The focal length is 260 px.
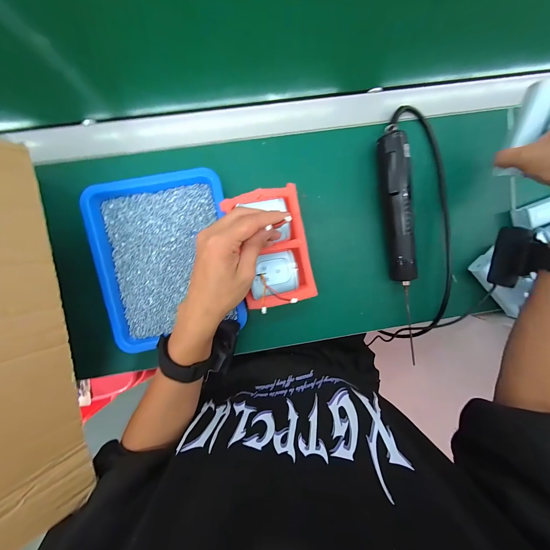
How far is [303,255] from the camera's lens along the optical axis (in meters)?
0.329

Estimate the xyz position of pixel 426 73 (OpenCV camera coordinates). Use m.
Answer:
(1.102, -1.466, 1.863)

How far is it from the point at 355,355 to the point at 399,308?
132 millimetres

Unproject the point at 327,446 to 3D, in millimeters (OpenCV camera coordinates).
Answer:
(53, 173, 258)

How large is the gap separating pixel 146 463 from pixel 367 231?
386 mm

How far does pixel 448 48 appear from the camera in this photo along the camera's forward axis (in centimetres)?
170.1

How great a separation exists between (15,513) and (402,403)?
74.5 cm

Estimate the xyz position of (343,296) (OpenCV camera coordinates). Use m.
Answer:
(0.104, 0.032, 0.389)

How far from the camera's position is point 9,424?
226 mm

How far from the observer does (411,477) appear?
0.677 feet

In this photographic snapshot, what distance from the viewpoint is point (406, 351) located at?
68.1 centimetres

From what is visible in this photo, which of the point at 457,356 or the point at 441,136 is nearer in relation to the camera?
the point at 441,136

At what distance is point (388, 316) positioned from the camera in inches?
14.78

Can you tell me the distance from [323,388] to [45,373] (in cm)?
29.4

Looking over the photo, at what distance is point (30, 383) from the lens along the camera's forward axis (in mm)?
238

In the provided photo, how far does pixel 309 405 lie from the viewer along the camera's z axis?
30.9 centimetres

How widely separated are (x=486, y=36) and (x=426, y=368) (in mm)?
2105

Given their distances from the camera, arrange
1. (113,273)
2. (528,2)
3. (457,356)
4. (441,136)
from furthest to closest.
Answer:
(528,2) > (457,356) > (441,136) > (113,273)

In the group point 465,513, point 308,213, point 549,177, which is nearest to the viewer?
point 465,513

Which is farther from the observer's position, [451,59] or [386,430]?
[451,59]

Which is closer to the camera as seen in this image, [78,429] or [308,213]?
[78,429]

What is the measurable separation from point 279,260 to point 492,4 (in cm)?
226.1

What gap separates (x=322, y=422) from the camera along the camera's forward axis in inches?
11.20
